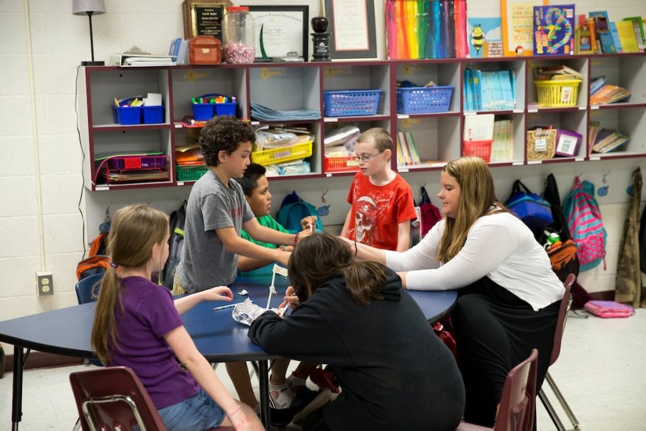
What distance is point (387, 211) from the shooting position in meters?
3.83

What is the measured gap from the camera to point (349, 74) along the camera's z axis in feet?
16.3

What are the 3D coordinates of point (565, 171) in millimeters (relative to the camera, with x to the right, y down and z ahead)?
(1759, -316, 5469)

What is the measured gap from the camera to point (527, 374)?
225cm

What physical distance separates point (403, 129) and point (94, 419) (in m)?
3.35

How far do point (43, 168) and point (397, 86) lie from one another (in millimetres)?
2245

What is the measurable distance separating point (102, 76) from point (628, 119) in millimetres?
3671

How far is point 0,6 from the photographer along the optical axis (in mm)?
4215

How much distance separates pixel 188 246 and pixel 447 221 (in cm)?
110

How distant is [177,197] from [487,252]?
236 centimetres

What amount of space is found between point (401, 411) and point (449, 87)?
10.0ft

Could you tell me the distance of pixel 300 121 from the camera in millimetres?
4559

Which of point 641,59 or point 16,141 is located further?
point 641,59

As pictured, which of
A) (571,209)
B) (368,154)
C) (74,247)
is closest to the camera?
(368,154)

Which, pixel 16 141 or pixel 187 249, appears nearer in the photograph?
pixel 187 249

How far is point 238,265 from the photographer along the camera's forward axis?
3504 mm

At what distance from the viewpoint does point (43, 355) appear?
457cm

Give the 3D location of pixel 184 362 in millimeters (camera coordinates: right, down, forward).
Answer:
(-408, 433, 2221)

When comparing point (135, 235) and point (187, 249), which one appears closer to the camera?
point (135, 235)

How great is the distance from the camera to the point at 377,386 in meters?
2.25

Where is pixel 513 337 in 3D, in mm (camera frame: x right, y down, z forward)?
(741, 475, 2928)

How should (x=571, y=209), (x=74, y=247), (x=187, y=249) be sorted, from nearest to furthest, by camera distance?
(x=187, y=249) → (x=74, y=247) → (x=571, y=209)

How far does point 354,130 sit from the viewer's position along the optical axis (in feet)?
15.7
